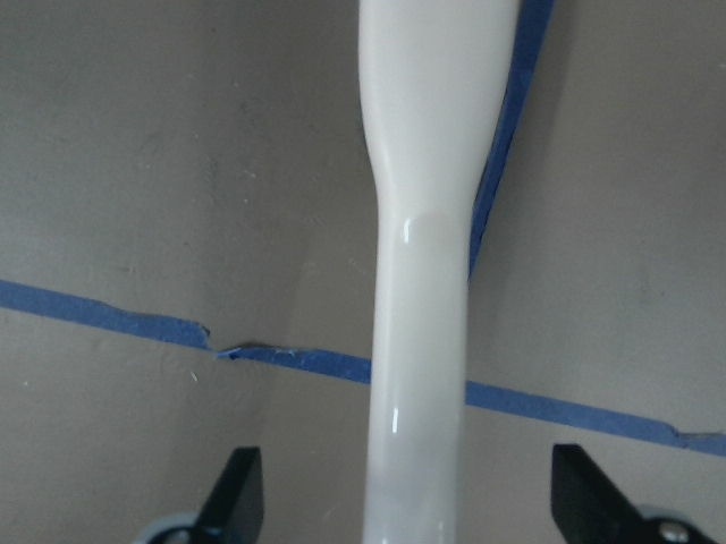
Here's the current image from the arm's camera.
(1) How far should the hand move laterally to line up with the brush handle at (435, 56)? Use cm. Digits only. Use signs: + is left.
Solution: -0.4
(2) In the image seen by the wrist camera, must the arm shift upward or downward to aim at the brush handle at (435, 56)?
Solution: up
